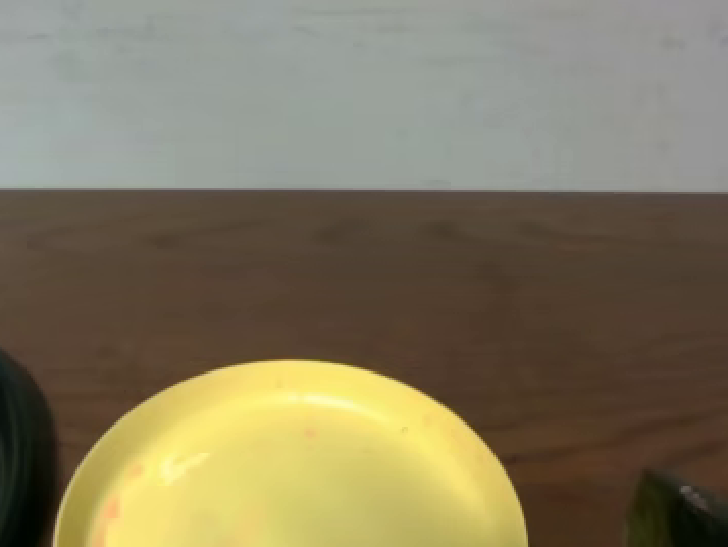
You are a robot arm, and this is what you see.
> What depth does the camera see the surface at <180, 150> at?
Roughly 58.6 centimeters.
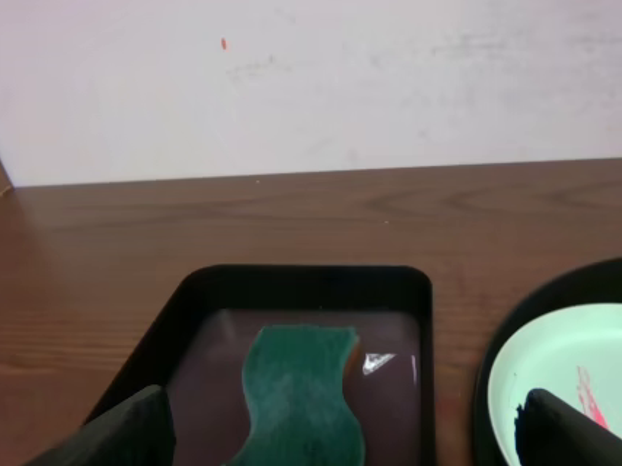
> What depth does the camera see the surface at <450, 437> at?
Roughly 26.4 centimeters.
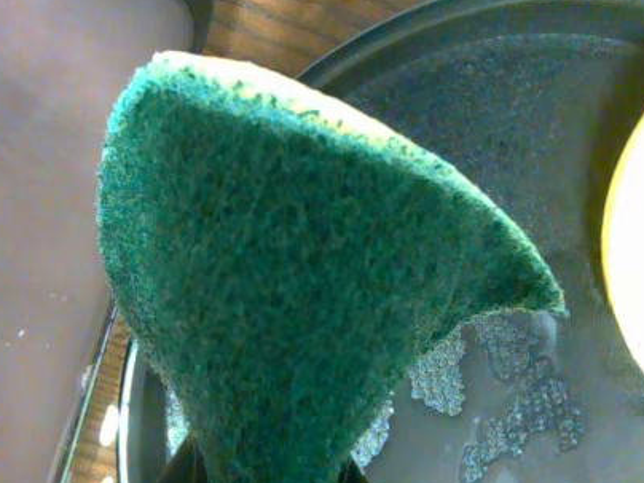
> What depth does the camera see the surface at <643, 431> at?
Roughly 24.7 centimeters.
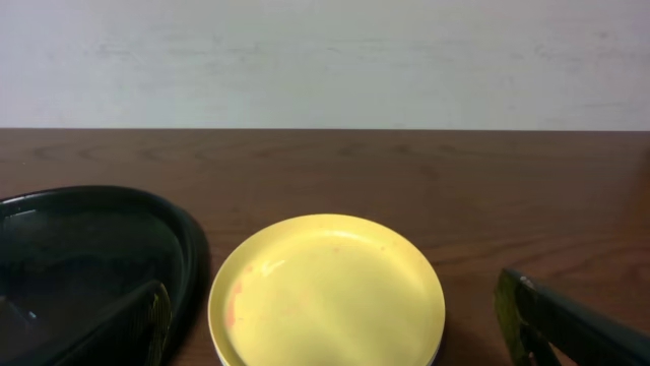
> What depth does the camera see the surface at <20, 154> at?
Roughly 54.1 centimeters.
